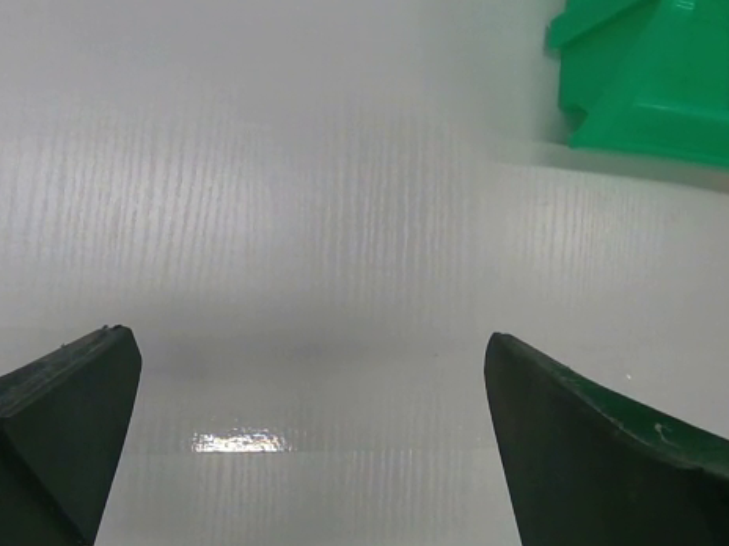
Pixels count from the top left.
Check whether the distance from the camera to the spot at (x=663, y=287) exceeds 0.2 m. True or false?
True.
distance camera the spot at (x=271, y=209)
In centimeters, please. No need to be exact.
Roughly 25 cm.
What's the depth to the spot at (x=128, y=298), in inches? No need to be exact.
Roughly 9 in.
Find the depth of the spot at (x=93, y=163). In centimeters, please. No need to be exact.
Roughly 23 cm.
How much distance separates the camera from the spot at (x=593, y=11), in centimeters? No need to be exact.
Roughly 26 cm.
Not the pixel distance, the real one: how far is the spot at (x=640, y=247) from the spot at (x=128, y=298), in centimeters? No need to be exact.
Roughly 24 cm.
